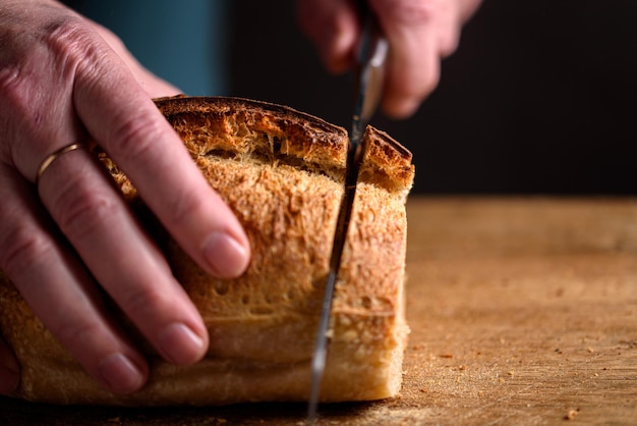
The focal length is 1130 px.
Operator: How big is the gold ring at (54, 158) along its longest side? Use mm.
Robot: Around 17 mm long.
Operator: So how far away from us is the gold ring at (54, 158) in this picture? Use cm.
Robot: Roughly 36.3 cm from the viewpoint.
